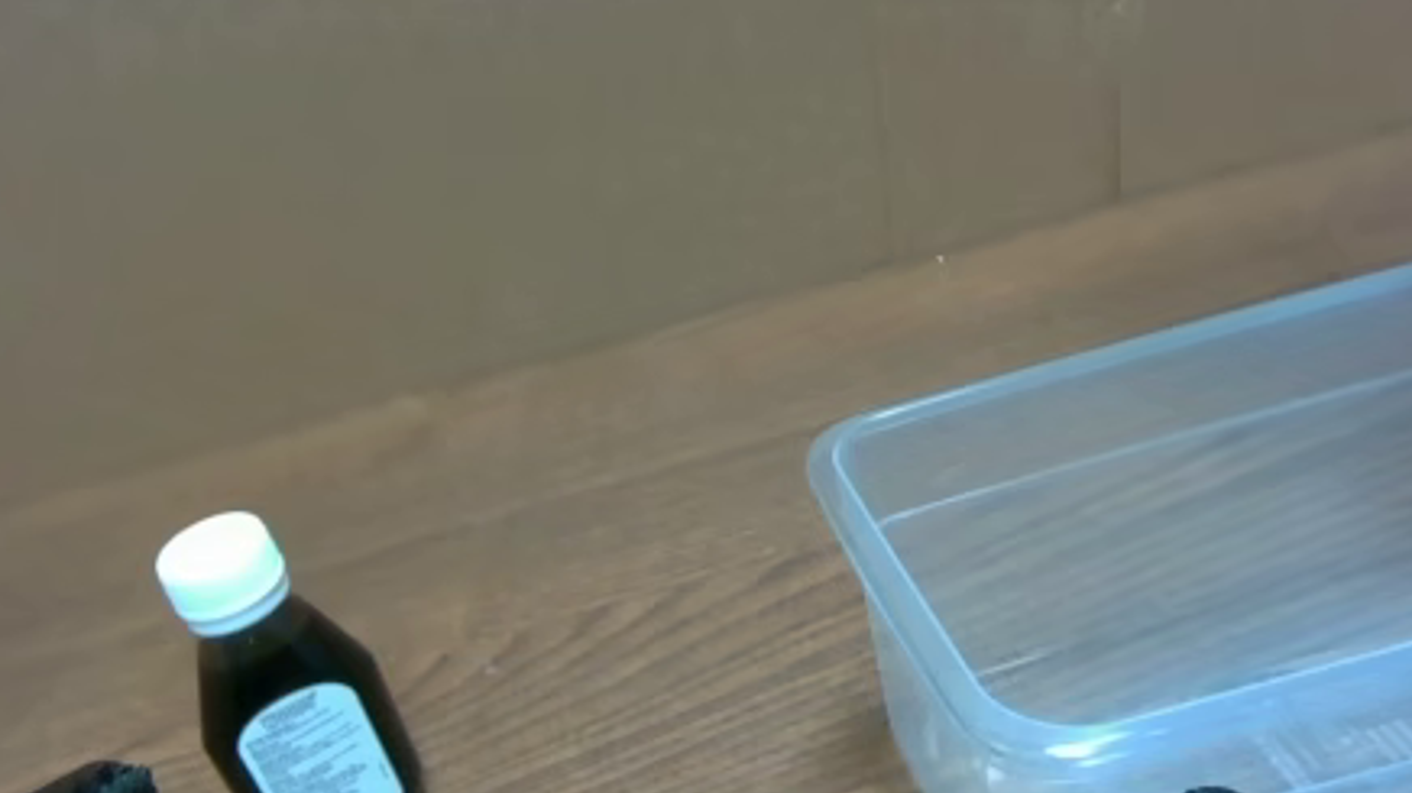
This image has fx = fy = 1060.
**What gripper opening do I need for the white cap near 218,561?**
Approx. 1.2 inches.

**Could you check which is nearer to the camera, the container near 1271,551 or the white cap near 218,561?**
The white cap.

